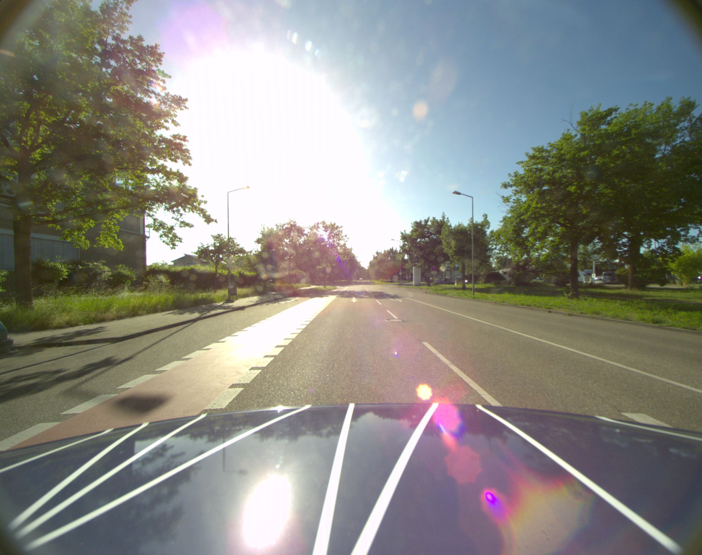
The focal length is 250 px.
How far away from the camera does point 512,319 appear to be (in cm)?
1042

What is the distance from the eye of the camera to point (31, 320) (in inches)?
315

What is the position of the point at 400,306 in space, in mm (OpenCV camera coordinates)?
(2861, 1578, 14672)

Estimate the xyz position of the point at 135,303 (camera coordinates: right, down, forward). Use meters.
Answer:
(-9.85, 1.06, 11.22)

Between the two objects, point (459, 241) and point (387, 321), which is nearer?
point (387, 321)

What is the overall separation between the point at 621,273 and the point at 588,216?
13.7 m

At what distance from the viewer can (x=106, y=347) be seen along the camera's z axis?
676cm

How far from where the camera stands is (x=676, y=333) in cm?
752

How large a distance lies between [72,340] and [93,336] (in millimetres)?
459

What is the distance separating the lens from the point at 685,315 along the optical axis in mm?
9187

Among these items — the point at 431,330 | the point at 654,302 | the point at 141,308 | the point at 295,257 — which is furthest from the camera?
the point at 295,257

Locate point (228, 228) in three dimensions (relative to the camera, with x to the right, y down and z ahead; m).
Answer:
(-9.39, -3.89, 18.65)

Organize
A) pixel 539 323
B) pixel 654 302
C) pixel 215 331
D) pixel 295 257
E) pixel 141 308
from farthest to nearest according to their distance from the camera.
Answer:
pixel 295 257, pixel 654 302, pixel 141 308, pixel 539 323, pixel 215 331

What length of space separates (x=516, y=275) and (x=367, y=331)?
99.0 feet

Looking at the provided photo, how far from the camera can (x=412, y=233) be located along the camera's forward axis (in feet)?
112

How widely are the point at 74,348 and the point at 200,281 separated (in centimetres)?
1861

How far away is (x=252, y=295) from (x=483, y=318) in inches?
768

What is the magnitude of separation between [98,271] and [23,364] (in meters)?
14.7

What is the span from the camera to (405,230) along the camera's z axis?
39554 mm

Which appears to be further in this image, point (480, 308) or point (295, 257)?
point (295, 257)

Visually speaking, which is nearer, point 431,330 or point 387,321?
point 431,330

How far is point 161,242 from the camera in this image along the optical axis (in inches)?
554

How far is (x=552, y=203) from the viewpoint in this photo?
1143 centimetres
